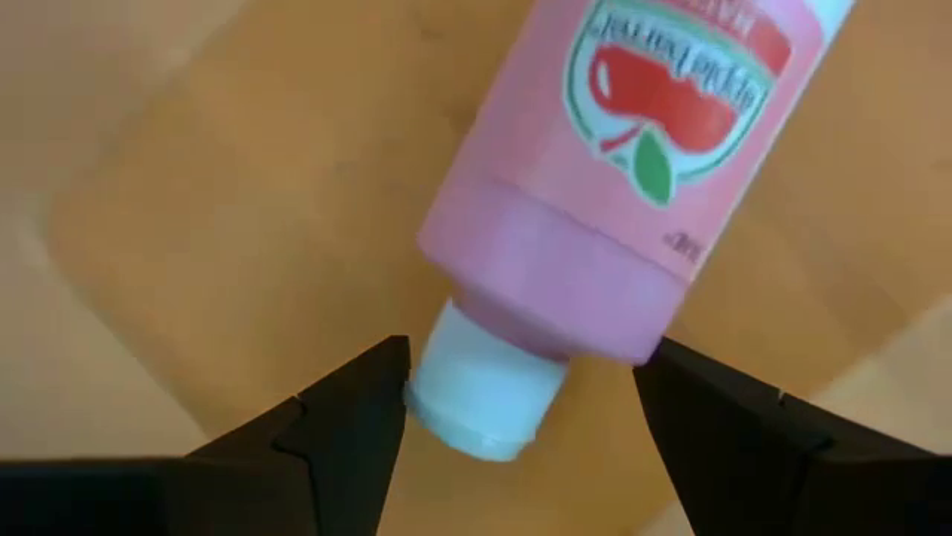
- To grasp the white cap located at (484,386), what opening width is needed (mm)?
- Close to 26 mm.
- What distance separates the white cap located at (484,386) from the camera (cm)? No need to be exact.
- Roughly 9 cm from the viewpoint.
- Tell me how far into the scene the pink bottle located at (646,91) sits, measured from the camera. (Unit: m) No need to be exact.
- I'd estimate 0.07 m.
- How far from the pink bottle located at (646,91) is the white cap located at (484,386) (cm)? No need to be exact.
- The distance is about 6 cm.
